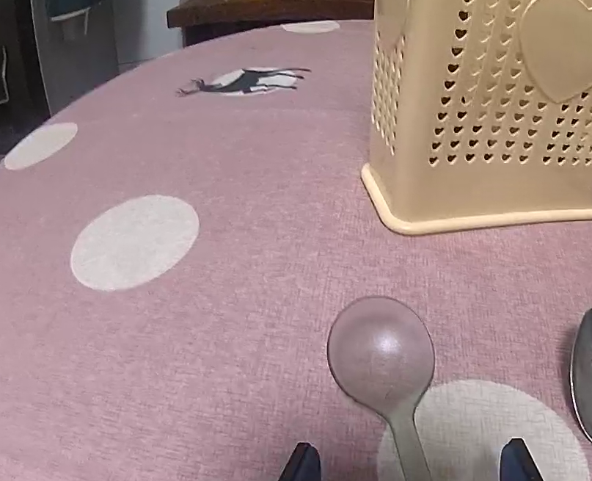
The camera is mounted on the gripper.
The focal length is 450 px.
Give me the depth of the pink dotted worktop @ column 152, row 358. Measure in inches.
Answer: The pink dotted worktop @ column 152, row 358 sits about 6.3 inches away.
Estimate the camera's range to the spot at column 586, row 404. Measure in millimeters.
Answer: Looks like 119 millimeters.
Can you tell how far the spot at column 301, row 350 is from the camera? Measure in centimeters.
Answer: Depth: 15.7 centimeters.
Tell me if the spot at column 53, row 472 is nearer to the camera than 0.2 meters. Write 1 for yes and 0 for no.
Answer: 1
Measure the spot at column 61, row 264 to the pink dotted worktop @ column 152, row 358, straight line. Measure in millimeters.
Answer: Roughly 88 millimeters in a straight line.
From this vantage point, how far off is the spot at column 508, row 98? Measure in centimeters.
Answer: Depth: 16.1 centimeters.
